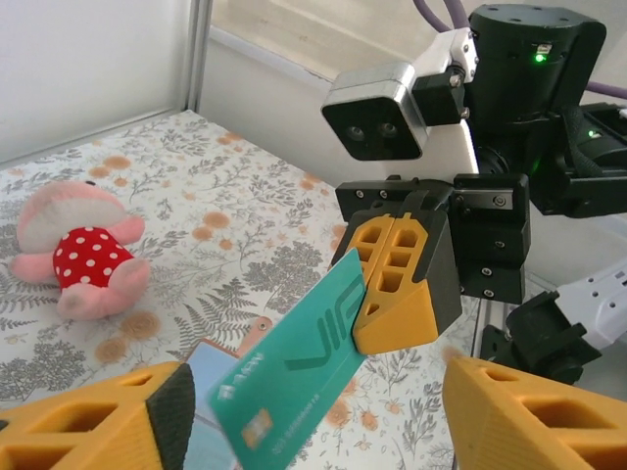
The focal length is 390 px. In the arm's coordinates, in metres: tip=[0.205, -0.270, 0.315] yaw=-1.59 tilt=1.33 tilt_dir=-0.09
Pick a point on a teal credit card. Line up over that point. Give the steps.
Teal credit card: at (270, 401)
Where the gripper would land: (275, 456)
Error right in the image ≈ -0.004 m
Error up in the image ≈ 0.013 m
Image right, in the arm's axes = (cos(yaw), sin(yaw)) = (cos(-1.59), sin(-1.59)) = (-0.019, -1.000)
Image up, in the arm's axes = (-sin(yaw), cos(yaw)) = (1.000, -0.019)
Move = error right × image right + error up × image up = -0.004 × (-0.019, -1.000) + 0.013 × (1.000, -0.019) = (0.013, 0.004) m
Goal = tip + move = (0.205, -0.270) + (0.013, 0.004) = (0.218, -0.266) m
Length of the move = √(0.013² + 0.004²) = 0.014 m
Already lined up (within 0.02 m)? 0.014 < 0.02, so yes
